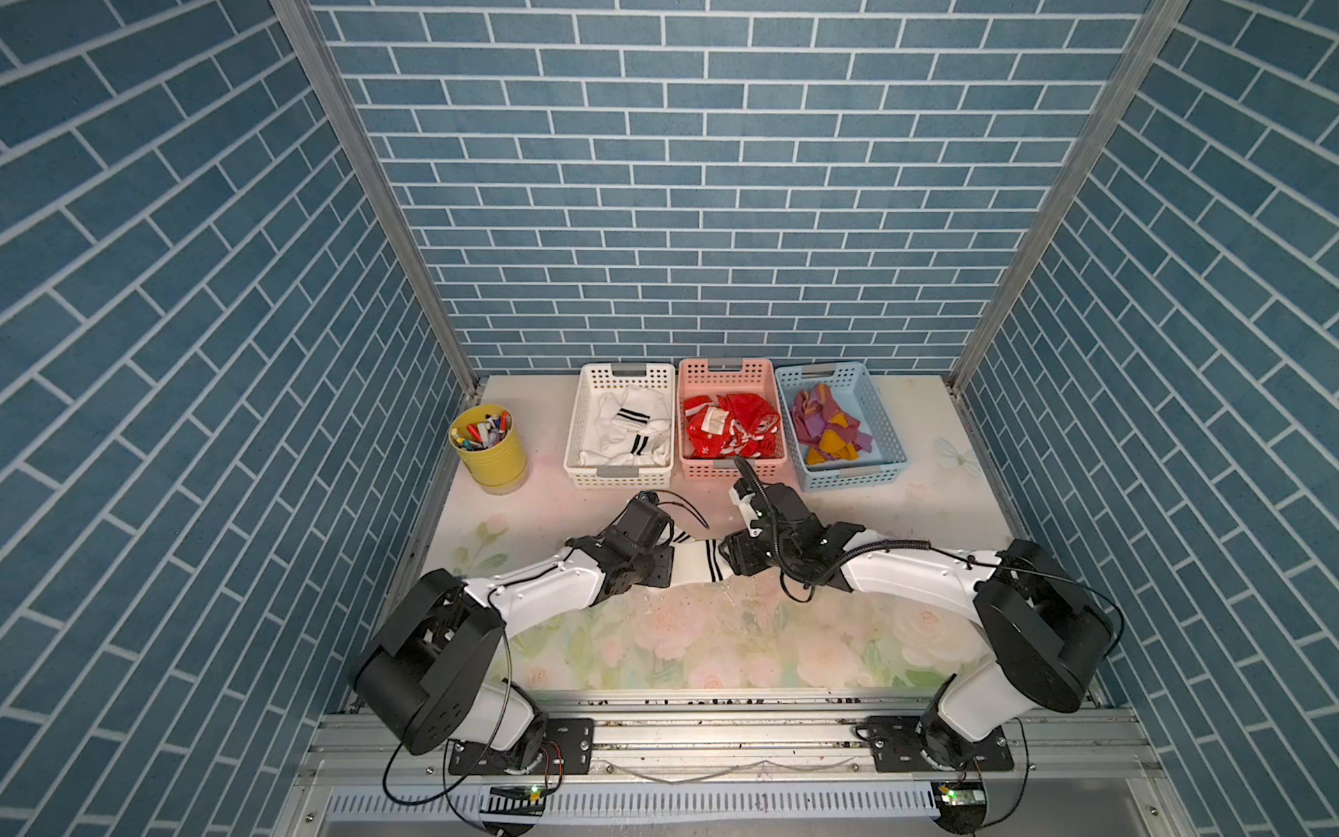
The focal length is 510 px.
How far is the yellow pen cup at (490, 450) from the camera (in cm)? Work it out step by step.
Opposite edges: (464, 462), (515, 437)
Physical size ≈ 10.7 cm
Size in pixels = √((515 − 464)² + (462 − 437)²) = 57 px
Distance = focal length × physical size ÷ size in pixels = 510 × 10.7 ÷ 57 = 95.7 cm
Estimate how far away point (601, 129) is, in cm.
83.5
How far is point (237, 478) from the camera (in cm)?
62.9
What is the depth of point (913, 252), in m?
1.011
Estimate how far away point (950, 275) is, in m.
1.054
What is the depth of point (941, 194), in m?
0.920
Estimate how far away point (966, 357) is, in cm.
120.2
